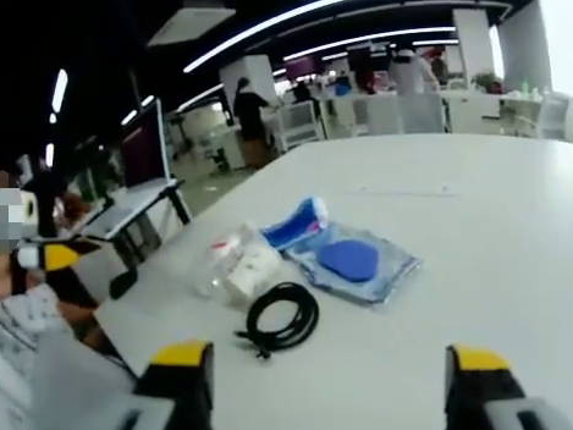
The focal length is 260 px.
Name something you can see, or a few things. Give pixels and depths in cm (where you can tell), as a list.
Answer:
- black cable (281, 314)
- blue pack (297, 222): 46.8 cm
- white roll (252, 269): 37.0 cm
- clear bottle (216, 263)
- clear bag (353, 266)

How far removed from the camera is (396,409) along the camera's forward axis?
0.562 feet

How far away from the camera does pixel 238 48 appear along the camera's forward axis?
15.920 ft

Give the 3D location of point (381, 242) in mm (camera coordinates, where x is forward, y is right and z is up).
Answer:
(383, 150, -43)

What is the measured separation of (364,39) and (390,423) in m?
6.280

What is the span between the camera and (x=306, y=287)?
371 mm

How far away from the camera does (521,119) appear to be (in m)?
1.836

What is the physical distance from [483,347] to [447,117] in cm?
302.5

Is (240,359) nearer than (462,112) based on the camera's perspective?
Yes

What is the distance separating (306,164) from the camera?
0.946 meters

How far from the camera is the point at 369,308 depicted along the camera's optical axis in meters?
0.297

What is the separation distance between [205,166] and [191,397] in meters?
5.507

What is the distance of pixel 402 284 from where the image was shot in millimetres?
312

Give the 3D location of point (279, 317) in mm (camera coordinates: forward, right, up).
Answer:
(334, -13, -140)

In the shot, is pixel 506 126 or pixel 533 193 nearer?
pixel 533 193

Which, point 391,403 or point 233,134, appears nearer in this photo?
point 391,403

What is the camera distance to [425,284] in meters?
0.297

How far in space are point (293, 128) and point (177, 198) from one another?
2381mm
